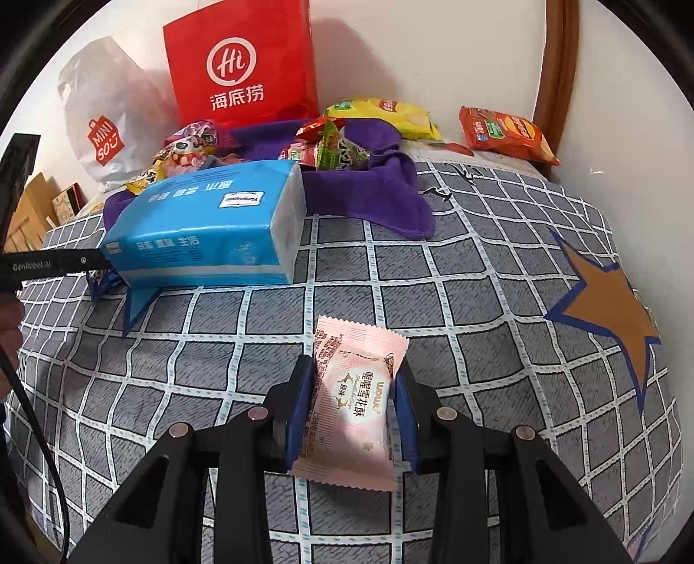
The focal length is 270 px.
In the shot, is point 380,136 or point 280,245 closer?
point 280,245

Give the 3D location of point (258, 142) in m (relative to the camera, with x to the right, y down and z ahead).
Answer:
(-0.143, -0.231, 0.340)

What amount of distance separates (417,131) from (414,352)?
34.5cm

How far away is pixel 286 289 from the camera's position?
17.1 cm

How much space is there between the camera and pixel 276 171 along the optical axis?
0.538 ft

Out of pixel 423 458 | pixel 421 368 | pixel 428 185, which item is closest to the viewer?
pixel 423 458

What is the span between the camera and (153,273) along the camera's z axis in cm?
16.0

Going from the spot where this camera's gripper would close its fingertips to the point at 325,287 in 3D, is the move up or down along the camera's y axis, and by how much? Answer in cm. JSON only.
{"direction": "up", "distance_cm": 4.1}

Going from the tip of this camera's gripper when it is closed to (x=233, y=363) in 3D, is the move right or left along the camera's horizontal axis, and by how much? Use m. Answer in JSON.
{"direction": "left", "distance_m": 0.070}

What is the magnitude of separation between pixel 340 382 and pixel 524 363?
0.109m

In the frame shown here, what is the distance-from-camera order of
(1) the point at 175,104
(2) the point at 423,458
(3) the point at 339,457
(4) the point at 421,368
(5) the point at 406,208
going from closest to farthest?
1. (2) the point at 423,458
2. (3) the point at 339,457
3. (4) the point at 421,368
4. (5) the point at 406,208
5. (1) the point at 175,104

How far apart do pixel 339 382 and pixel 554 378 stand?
5.13 inches

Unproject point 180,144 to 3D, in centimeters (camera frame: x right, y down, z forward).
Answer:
(-19.2, -16.8, 21.7)

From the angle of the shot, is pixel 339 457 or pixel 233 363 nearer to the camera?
pixel 339 457

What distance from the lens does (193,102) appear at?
0.290 metres

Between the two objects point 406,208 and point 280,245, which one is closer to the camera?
point 280,245

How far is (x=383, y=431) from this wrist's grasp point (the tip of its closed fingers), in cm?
4.1

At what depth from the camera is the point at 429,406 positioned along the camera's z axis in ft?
0.269

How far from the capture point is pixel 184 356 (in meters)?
0.140

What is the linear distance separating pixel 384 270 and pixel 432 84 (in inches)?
17.32

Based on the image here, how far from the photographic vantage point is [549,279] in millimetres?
174

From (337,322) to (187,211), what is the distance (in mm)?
119

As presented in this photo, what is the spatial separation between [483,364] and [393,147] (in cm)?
21.9

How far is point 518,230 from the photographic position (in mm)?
215

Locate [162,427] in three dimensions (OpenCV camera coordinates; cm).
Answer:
(-10.4, 7.2, 10.5)

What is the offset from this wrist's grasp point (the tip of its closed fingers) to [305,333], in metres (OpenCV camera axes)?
(-0.029, -0.014, 0.023)

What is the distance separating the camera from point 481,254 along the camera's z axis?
18.3 cm
